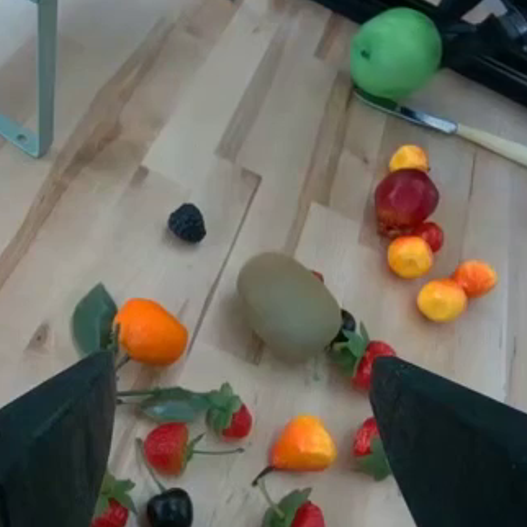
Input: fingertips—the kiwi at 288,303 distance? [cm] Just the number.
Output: 21.4
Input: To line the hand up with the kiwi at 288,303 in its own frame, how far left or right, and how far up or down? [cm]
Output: 4.4 right, 6.5 down
